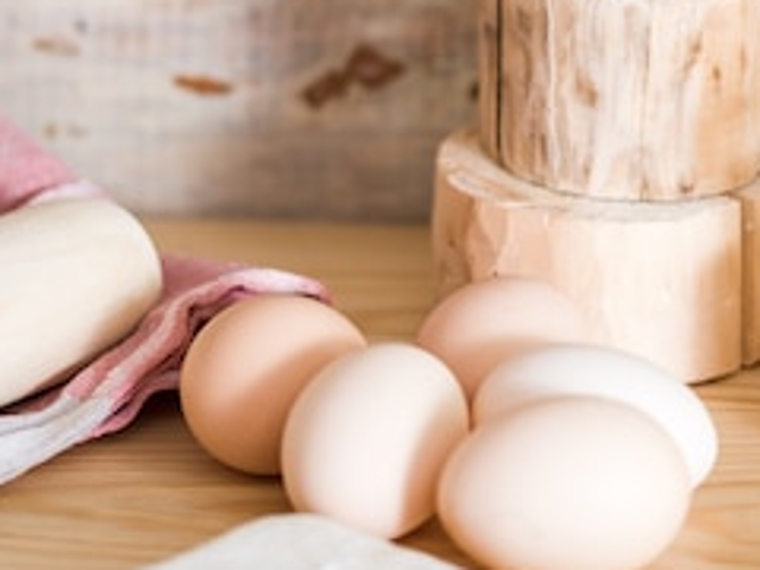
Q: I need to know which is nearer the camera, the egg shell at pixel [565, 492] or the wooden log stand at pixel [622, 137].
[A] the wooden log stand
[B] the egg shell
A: B
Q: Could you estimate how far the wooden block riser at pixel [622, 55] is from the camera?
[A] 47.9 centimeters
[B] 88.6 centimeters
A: B
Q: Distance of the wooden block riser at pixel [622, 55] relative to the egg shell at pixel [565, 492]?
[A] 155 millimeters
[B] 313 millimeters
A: A
